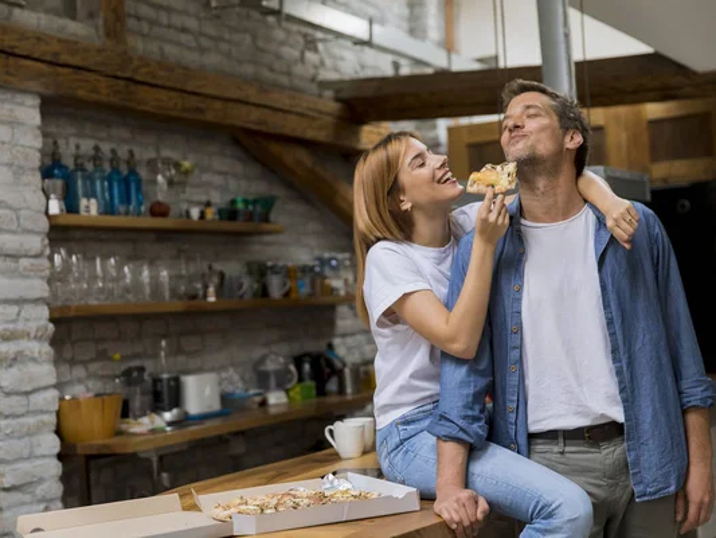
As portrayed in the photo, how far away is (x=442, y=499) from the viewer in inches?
93.4

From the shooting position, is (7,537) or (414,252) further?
(7,537)

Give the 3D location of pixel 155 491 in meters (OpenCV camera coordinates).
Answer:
(-1.13, 1.24, 5.72)

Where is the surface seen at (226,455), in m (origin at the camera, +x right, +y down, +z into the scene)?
(-0.88, 1.25, 6.88)

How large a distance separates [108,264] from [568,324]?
3.90 metres

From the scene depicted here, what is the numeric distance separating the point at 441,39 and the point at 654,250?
6.89 m

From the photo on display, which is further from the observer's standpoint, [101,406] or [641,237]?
[101,406]

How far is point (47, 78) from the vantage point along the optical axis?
17.0ft

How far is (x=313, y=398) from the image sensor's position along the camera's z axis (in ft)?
23.4

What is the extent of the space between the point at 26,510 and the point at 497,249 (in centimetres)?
336

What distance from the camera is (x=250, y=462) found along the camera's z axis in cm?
708

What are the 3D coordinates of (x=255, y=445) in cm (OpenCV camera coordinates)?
(-71, 123, 714)

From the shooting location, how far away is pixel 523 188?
2.56 meters

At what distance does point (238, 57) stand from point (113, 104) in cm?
159

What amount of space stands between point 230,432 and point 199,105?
1.99 meters

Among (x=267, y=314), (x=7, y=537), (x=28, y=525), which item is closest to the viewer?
(x=28, y=525)

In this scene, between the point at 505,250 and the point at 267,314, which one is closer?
the point at 505,250

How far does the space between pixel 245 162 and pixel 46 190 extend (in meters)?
2.09

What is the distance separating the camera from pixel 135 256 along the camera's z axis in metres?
6.32

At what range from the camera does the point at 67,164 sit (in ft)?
19.2

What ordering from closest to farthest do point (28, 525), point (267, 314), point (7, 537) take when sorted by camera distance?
point (28, 525) → point (7, 537) → point (267, 314)

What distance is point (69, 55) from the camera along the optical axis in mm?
5312

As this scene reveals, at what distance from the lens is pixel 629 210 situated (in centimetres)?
240
